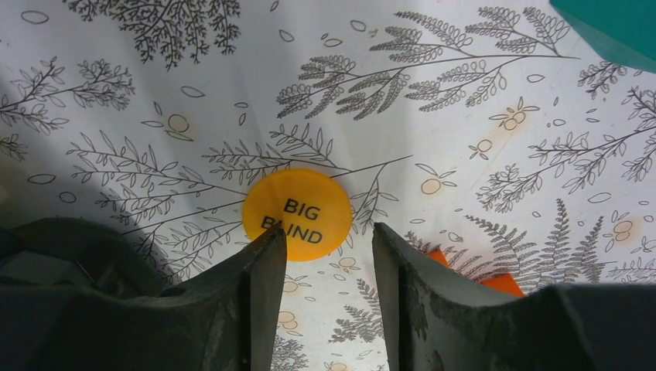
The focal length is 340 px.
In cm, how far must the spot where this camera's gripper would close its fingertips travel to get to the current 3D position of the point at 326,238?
0.7

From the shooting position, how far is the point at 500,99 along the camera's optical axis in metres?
0.129

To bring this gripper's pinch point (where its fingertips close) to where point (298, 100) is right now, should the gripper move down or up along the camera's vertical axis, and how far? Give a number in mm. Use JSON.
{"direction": "up", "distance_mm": 52}

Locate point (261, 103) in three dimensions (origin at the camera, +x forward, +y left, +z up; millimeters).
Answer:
(125, 26, 32)

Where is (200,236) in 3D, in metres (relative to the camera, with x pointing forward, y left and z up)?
(0.155, 0.061, -0.022)

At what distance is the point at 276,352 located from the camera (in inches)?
7.98

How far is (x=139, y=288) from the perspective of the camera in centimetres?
14.0

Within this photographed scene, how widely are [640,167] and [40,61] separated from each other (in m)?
0.244

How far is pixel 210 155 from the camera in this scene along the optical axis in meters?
0.135

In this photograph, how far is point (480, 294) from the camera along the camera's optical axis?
0.070m

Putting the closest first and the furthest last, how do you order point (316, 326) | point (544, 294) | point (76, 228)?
point (544, 294), point (76, 228), point (316, 326)

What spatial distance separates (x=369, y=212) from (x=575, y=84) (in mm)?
96

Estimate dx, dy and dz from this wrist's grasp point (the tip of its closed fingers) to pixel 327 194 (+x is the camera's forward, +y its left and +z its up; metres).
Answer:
(-0.005, 0.001, 0.016)

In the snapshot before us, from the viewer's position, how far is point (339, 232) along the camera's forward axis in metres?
0.153

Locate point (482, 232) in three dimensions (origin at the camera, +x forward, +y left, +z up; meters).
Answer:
(0.163, -0.074, -0.021)

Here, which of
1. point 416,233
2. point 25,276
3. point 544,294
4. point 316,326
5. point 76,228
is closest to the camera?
point 544,294

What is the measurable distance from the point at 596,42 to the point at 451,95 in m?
0.050

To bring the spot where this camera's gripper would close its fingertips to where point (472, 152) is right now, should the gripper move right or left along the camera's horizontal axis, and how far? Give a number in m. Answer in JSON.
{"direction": "right", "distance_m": 0.060}

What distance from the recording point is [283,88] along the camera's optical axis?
0.123m

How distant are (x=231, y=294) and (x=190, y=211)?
0.086m

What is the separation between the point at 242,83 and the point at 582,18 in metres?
0.119

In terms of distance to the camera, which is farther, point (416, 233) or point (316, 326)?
point (316, 326)

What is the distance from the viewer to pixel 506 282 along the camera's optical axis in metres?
0.179

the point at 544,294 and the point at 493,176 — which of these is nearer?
the point at 544,294

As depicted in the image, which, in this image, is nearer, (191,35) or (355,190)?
(191,35)

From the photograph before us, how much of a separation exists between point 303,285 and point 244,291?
9.6 cm

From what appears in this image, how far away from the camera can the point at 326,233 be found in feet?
0.504
